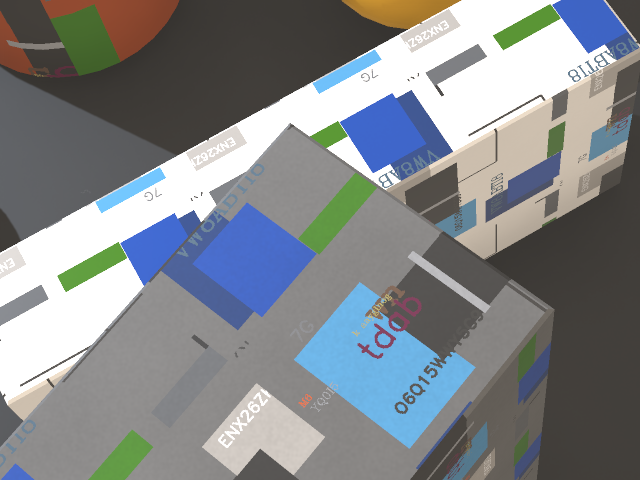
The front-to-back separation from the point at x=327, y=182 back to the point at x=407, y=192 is 13.1 cm.
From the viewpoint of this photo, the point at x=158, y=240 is 40.1 cm away.
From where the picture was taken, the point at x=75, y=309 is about 39.6 cm away.
